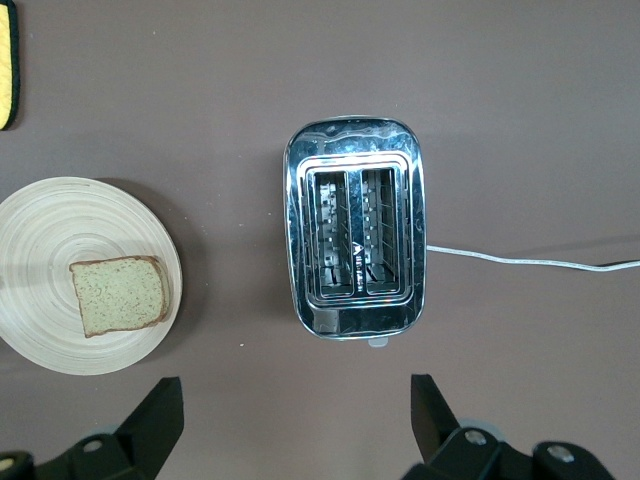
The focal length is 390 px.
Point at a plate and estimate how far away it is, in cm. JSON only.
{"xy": [63, 220], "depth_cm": 57.7}
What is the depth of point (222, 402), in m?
0.641
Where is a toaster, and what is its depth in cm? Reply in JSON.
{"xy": [354, 182], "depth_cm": 42.3}
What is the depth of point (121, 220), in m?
0.576
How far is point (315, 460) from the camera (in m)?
0.656
